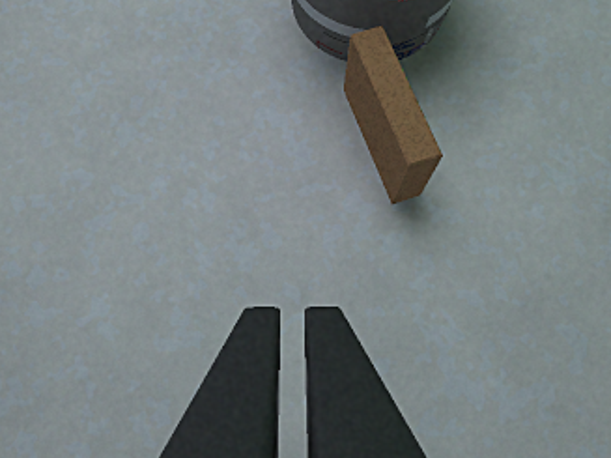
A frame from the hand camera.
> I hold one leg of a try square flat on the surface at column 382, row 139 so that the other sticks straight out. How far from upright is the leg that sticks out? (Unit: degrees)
90
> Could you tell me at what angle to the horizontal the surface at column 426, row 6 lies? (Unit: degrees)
88
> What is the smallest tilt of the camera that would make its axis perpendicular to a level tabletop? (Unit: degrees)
18
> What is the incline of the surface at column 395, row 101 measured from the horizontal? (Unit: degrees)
1
